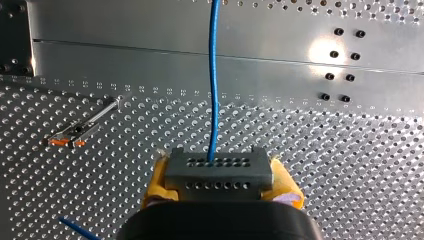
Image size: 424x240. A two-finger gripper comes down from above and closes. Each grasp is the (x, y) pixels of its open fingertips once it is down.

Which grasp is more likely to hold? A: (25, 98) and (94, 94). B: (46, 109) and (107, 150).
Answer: B

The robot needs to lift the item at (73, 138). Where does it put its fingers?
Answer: [[50, 128], [99, 135]]

